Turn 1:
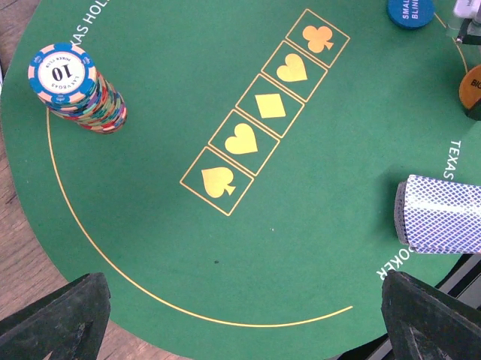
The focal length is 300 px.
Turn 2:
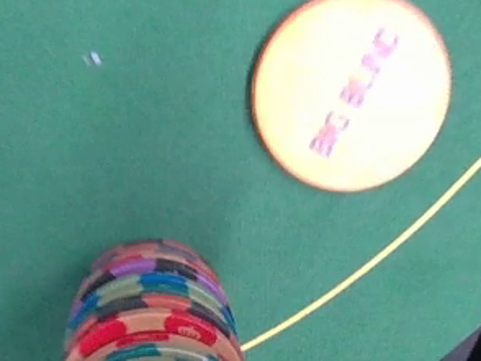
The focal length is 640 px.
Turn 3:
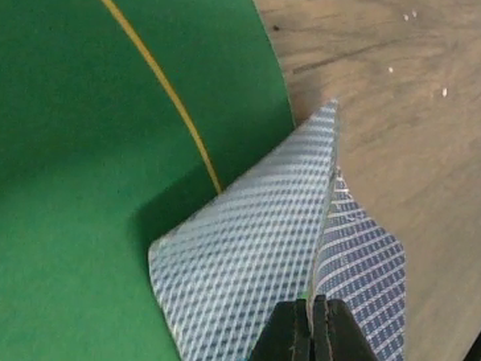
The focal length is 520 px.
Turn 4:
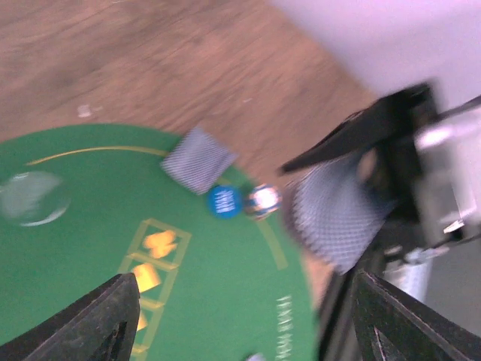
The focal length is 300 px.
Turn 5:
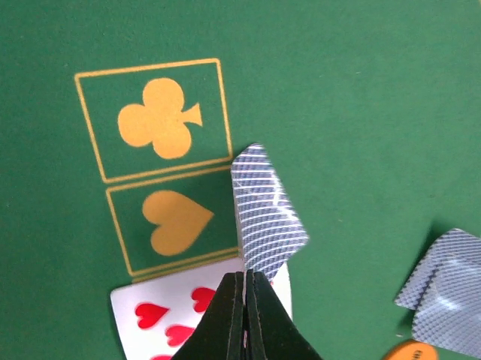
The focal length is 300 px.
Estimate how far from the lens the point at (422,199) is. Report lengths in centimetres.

~17.1 centimeters.

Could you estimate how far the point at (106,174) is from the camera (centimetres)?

~12.1 centimeters.

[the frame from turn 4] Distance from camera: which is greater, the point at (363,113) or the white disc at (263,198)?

The white disc at (263,198).

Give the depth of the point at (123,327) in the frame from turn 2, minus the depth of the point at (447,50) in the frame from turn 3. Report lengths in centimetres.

-13.3 centimeters.

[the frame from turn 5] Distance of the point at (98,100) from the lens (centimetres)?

~11.3 centimeters.

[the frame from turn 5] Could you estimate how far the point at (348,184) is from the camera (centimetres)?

~15.4 centimeters.

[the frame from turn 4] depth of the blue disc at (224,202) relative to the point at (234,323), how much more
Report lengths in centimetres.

~5.4 centimeters.

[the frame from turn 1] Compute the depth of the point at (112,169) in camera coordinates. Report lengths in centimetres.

~27.0 centimeters.

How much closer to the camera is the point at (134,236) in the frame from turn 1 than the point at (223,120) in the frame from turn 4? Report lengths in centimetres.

21.2 centimeters.

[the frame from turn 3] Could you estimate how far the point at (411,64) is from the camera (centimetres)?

~22.9 centimeters.

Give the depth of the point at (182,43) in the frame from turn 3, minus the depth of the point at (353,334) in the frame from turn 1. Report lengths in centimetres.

-14.2 centimeters.

